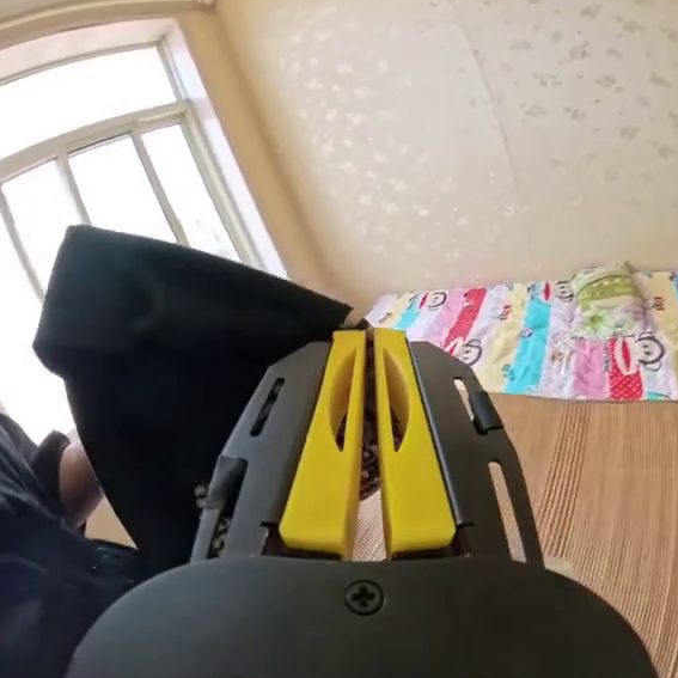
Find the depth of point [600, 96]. The camera is 0.862 m from point [600, 96].
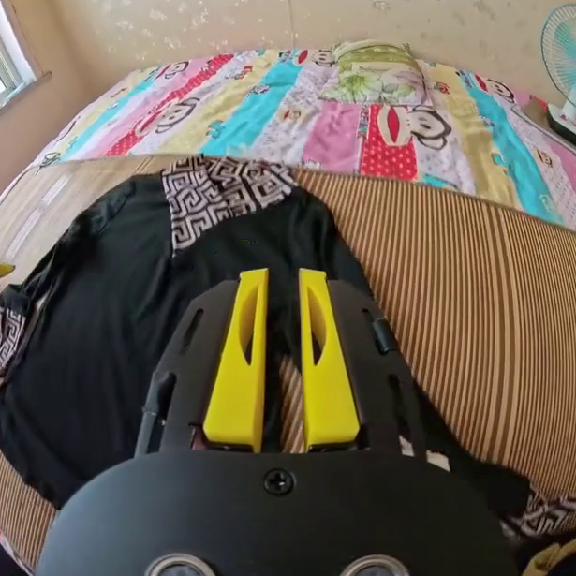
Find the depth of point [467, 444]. The camera is 0.227 m from point [467, 444].
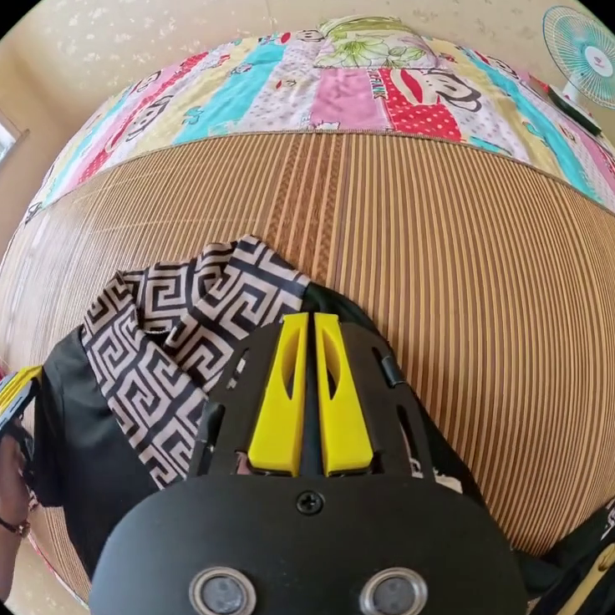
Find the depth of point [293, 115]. The camera is 0.294 m from point [293, 115].
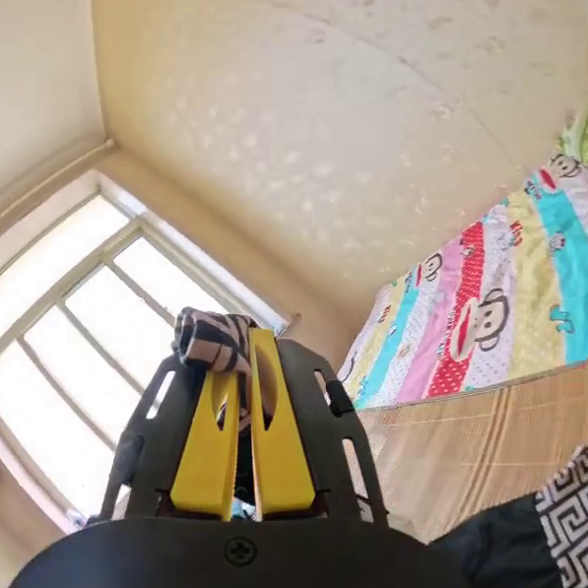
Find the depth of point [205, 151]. The camera is 1.631 m from point [205, 151].
